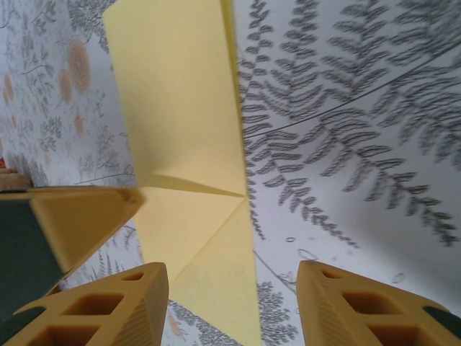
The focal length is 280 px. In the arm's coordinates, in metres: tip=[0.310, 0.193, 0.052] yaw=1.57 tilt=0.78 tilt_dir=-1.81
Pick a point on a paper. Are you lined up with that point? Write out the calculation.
Paper: pixel (180, 122)
Going straight down, the gripper lands at: (296, 233)
Offset right in the image ≈ -0.070 m
Offset up in the image ≈ 0.041 m
Image right, in the arm's axes = (cos(yaw), sin(yaw)) = (cos(1.57), sin(1.57)) = (0.001, 1.000)
Image up, in the arm's axes = (-sin(yaw), cos(yaw)) = (-1.000, 0.001)
Move = offset right · image right + offset up · image up = -0.070 · (0.001, 1.000) + 0.041 · (-1.000, 0.001) = (-0.041, -0.070) m
New position = tip + move = (0.310, 0.193) + (-0.041, -0.070) = (0.269, 0.123) m
Length of the move = √((-0.041)² + (-0.070)²) = 0.081 m
Lined up (within 0.02 m)? 0.081 ≥ 0.02, so no
